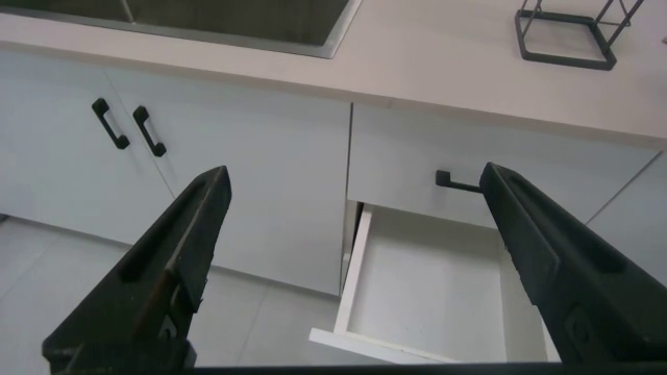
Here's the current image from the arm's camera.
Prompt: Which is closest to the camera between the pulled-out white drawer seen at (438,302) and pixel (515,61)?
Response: Pixel (515,61)

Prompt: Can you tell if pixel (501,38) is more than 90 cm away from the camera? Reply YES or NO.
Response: NO

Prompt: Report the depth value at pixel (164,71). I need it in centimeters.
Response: Roughly 45.4 cm

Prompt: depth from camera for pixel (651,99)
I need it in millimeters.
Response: Roughly 413 mm

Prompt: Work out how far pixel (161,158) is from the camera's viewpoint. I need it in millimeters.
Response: Roughly 636 mm

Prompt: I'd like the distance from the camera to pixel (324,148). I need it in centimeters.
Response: Roughly 51.0 cm

